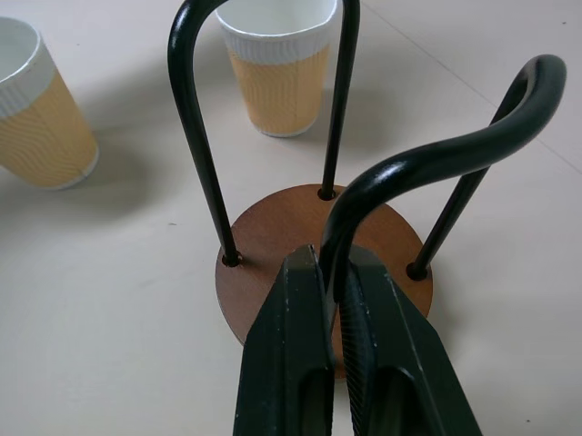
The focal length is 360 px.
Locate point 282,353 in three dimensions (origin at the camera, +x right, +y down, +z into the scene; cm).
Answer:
(-0.1, 2.3, 6.1)

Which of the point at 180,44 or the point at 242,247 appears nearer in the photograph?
the point at 180,44

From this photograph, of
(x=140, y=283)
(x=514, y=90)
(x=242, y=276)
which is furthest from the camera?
(x=140, y=283)

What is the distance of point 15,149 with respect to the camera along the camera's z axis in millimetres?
215

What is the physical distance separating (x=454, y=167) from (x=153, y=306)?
0.629 ft

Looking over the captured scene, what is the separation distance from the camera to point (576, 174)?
0.812ft

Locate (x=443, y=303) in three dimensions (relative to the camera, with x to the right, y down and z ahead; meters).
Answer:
(0.088, 0.048, 0.199)

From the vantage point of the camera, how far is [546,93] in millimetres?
67

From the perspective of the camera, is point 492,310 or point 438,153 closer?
point 438,153

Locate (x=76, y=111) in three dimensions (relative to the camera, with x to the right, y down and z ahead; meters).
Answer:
(-0.139, -0.071, 0.237)

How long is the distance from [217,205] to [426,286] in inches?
4.07

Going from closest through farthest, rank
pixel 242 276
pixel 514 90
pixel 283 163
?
pixel 514 90 → pixel 242 276 → pixel 283 163

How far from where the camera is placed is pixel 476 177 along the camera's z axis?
11.8 centimetres

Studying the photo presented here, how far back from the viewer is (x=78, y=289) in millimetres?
216

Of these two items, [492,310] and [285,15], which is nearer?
[492,310]

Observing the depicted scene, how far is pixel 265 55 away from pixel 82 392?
21.2cm

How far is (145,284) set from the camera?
21.6cm

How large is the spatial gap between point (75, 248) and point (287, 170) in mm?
151

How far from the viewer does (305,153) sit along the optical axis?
0.27 metres

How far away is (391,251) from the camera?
0.18 m

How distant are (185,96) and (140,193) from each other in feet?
0.58

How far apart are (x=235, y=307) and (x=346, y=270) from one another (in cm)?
9.6

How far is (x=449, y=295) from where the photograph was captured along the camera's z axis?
7.91 inches
